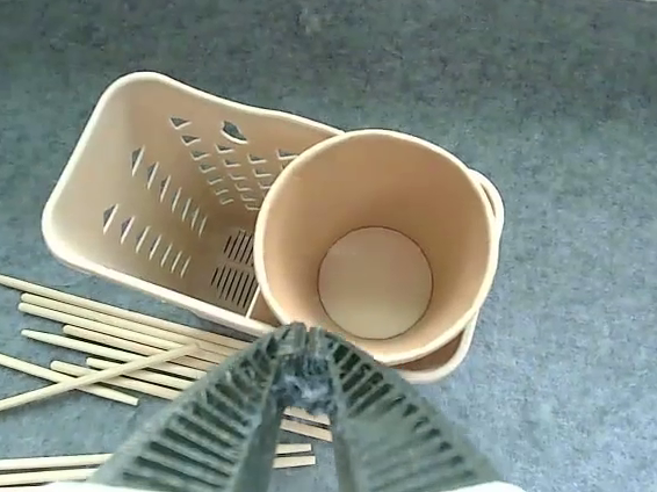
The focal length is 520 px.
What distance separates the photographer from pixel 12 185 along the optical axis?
14.05 inches

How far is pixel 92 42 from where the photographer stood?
0.383 metres

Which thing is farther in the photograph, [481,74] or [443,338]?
[481,74]

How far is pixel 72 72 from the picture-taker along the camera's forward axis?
37.7cm

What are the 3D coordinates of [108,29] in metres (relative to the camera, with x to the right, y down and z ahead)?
(-0.160, -0.158, 0.385)

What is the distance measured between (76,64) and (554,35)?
347mm

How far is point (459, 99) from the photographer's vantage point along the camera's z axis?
0.367 m

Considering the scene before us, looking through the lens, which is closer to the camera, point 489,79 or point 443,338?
point 443,338

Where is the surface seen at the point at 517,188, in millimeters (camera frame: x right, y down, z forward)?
(127, -39, 350)

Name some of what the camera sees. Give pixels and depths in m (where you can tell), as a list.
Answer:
- tan slotted basket (131, 194): 0.224 m
- upright paper cup (373, 240)

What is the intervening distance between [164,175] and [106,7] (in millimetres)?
222

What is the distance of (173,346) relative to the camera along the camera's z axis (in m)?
0.322

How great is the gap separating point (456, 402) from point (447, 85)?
21.6 centimetres

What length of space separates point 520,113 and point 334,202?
0.737ft

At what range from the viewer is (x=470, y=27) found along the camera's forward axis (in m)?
0.382

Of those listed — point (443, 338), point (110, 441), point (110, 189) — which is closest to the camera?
point (443, 338)

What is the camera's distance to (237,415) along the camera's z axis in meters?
0.096

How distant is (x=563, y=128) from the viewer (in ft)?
1.182
